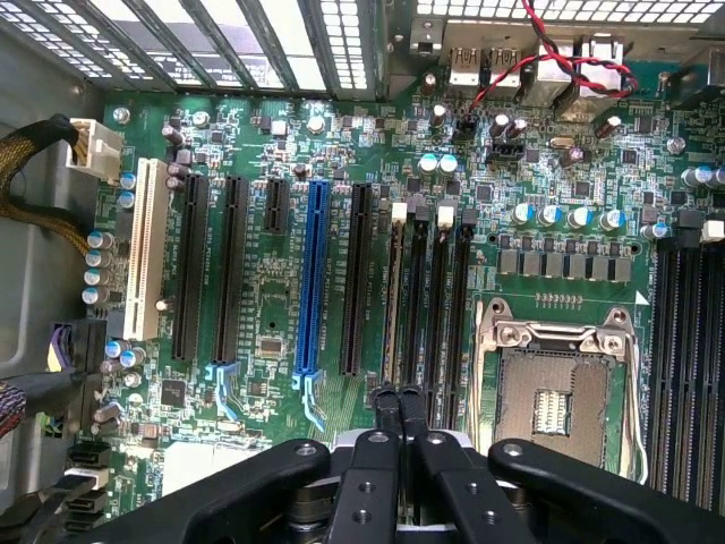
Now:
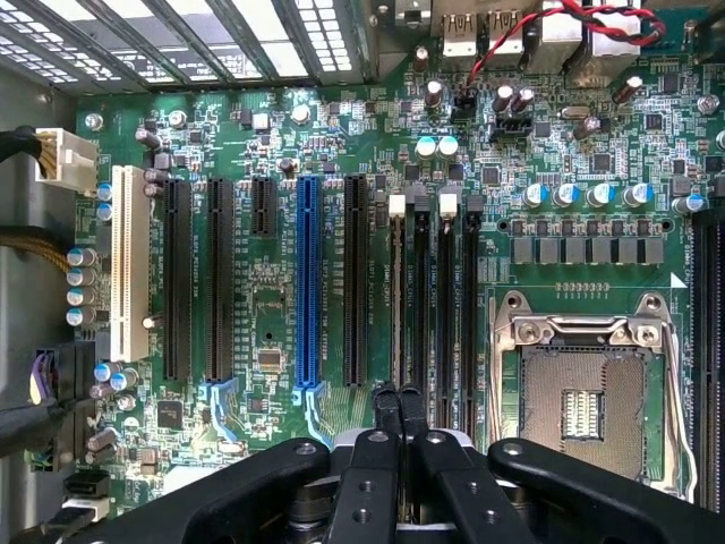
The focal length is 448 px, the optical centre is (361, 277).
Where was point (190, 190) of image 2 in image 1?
[208, 186]
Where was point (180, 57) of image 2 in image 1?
[208, 62]
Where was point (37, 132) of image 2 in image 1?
[71, 121]
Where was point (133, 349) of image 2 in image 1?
[145, 329]
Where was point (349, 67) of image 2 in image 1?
[364, 86]
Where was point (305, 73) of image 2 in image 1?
[323, 87]
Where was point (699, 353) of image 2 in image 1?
[656, 363]
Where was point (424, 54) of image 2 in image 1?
[432, 80]
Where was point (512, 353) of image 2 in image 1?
[493, 353]
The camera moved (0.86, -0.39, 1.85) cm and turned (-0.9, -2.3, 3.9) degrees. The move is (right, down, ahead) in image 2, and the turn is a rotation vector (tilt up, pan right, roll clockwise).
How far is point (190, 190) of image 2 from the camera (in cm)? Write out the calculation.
Same point in image 1: (208, 186)
Lens distortion: small
Without the rotation = (208, 186) rotated by (0.9, 2.3, -3.9) degrees = (221, 190)
Parallax in x = 221 − 190 = 31 px
Pixels from centre = 221 − 361 = -140 px
Depth = (focal length × move right − pixels from centre × move ahead) ÷ parallax = (448 × 0.86 − (-140) × 1.85) ÷ 31 = (385.28 − (-259)) ÷ 31 = 644.28 ÷ 31 = 20.8 cm
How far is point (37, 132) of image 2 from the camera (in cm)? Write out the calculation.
Same point in image 1: (71, 121)
Lens distortion: small
Without the rotation = (71, 121) rotated by (0.9, 2.3, -3.9) degrees = (85, 136)
Parallax in x = 85 − 37 = 48 px
Pixels from centre = 85 − 361 = -276 px
Depth = (focal length × move right − pixels from centre × move ahead) ÷ parallax = (448 × 0.86 − (-276) × 1.85) ÷ 48 = (385.28 − (-510.6)) ÷ 48 = 895.88 ÷ 48 = 18.7 cm
